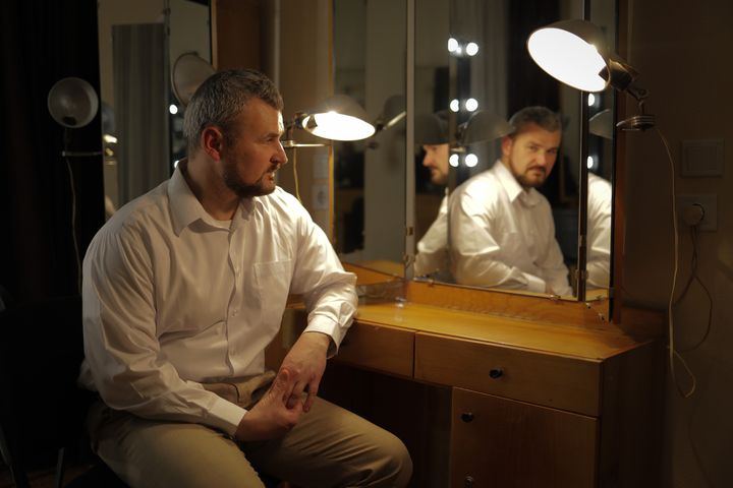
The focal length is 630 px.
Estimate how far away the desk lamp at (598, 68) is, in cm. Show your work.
Endpoints: (533, 31), (654, 123)
True size ≈ 35.2 cm
Size in the image = sqrt((654 - 533)^2 + (123 - 31)^2) = 152 px
Distance from the camera = focal length * true size / size in the image = 630 * 35.2 / 152 = 145.9 cm
